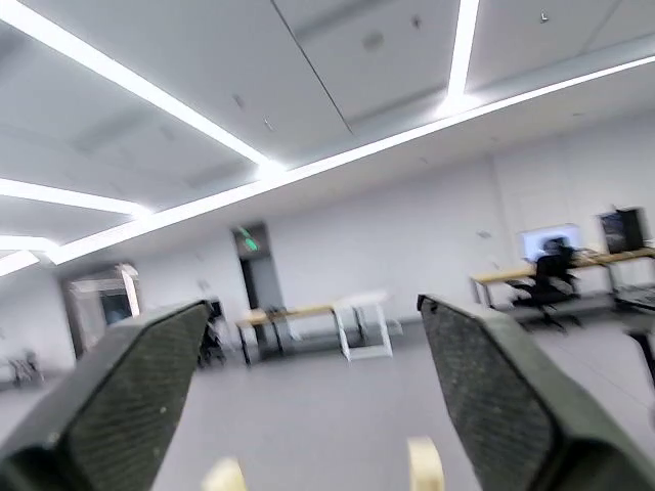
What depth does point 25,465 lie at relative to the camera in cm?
4.6

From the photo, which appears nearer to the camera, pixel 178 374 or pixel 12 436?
pixel 12 436

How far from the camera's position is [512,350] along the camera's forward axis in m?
0.061

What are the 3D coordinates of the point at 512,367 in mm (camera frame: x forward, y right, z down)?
(59, 36, 18)

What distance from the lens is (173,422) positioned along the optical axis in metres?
0.076

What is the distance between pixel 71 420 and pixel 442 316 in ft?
0.260

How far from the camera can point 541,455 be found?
0.051 m

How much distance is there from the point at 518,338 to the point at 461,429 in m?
0.027

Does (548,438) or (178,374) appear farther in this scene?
(178,374)

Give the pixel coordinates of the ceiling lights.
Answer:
[206,123]

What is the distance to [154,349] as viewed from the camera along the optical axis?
0.227 ft

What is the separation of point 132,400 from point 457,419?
73 mm

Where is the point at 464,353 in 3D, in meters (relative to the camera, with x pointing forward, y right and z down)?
(0.072, 0.033, 0.019)

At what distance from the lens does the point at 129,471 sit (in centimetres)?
6.1

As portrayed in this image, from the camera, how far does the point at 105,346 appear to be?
64 mm

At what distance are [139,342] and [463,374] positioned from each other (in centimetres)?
7.2

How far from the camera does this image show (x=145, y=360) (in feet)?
0.219
